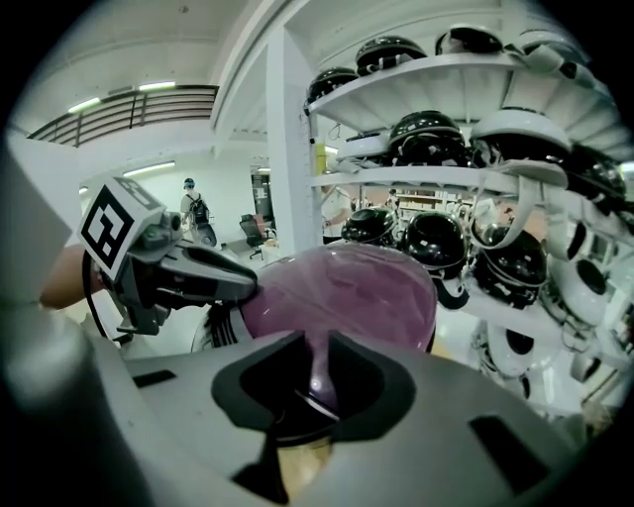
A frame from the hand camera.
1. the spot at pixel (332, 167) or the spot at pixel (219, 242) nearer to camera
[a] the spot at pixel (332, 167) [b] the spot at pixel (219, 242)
[a]
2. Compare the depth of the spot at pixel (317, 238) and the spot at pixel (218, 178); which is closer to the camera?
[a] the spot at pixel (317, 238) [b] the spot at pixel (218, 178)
[a]
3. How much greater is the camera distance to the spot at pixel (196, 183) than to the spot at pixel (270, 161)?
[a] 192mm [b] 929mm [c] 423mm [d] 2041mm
[d]
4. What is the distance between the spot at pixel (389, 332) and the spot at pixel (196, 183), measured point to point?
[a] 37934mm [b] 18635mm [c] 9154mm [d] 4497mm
[d]
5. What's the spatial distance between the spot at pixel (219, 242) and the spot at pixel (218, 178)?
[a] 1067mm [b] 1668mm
[b]
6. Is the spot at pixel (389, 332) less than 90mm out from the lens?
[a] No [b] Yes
[a]
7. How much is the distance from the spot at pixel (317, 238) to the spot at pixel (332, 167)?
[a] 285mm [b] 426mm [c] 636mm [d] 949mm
[b]
